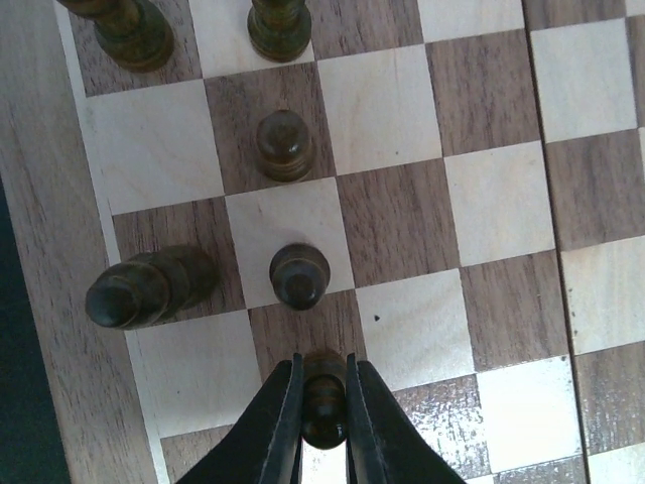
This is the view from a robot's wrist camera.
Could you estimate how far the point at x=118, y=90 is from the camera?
The point at x=118, y=90 sits about 10.1 cm away.
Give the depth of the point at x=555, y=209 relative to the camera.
11.0 cm, roughly.
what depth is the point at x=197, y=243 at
Maybe 10.4 cm.
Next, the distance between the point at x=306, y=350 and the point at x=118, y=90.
~8.4 cm
